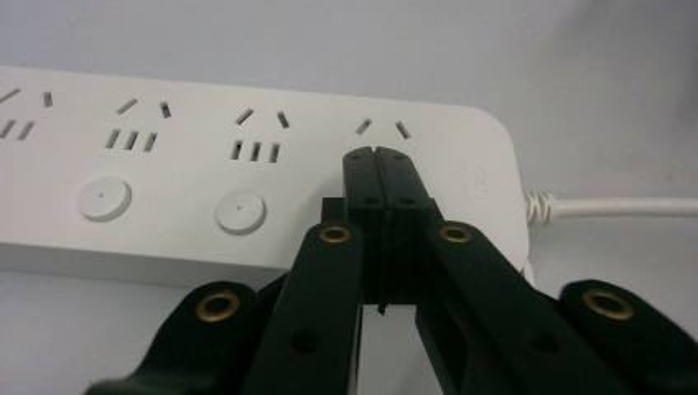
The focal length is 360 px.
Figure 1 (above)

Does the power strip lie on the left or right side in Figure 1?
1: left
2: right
1
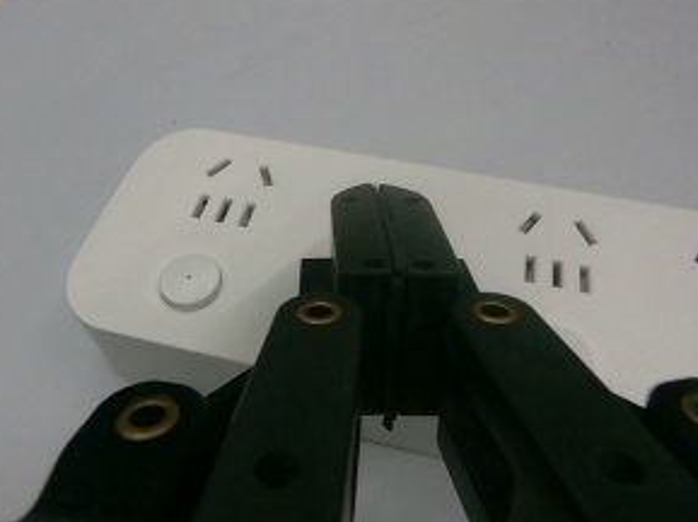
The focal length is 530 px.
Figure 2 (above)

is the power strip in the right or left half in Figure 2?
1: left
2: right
2
